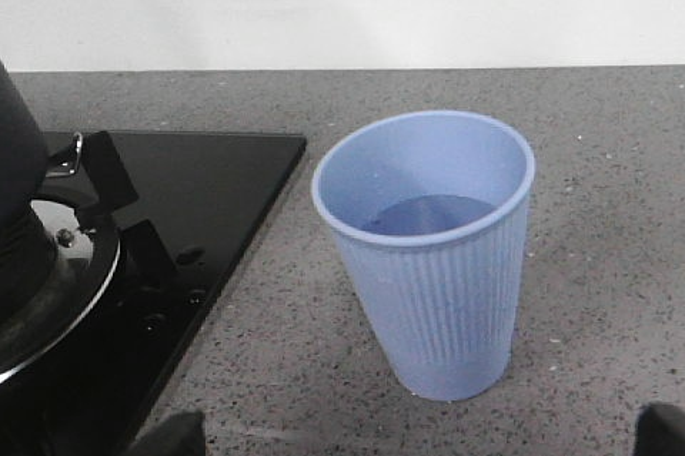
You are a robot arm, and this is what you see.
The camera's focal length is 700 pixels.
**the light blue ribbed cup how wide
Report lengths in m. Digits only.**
0.071

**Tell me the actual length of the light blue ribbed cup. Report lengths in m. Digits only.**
0.116

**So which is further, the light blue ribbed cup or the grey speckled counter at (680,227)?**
grey speckled counter

